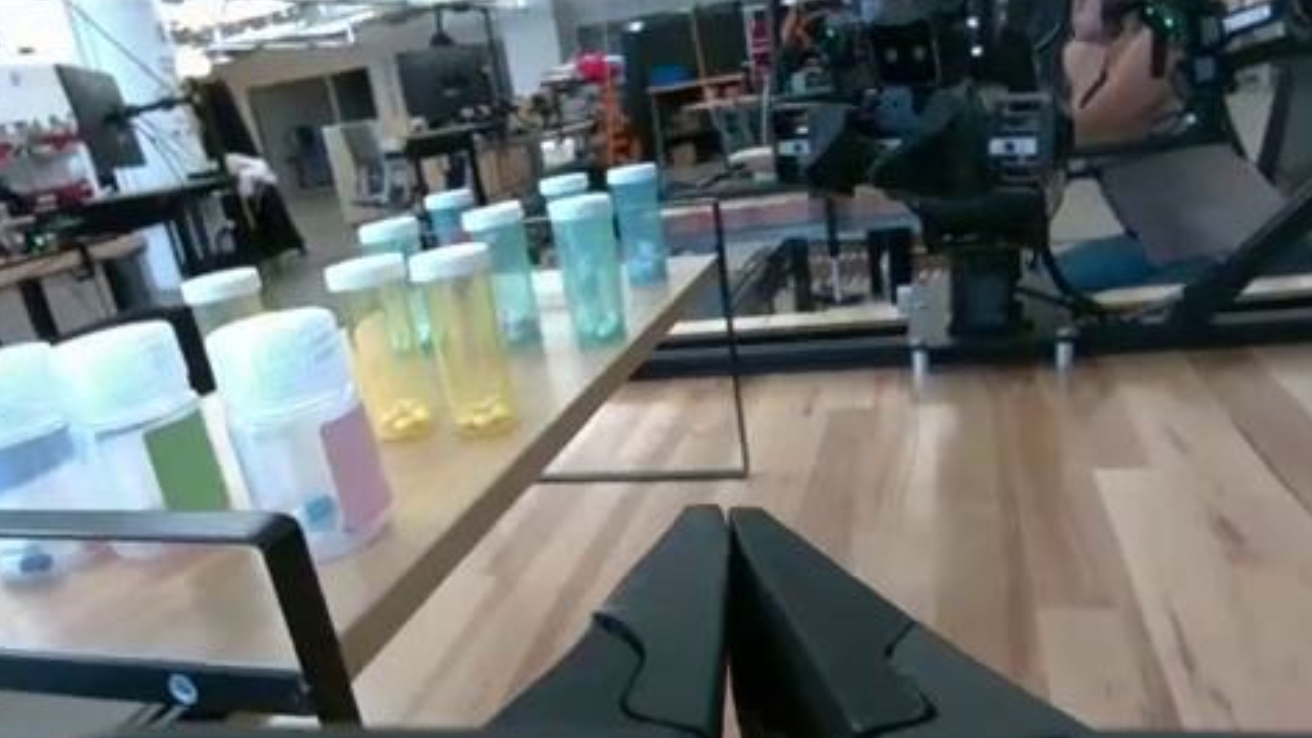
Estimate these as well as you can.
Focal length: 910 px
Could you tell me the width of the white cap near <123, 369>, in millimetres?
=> About 35 millimeters
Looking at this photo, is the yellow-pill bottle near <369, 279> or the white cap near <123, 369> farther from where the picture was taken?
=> The yellow-pill bottle
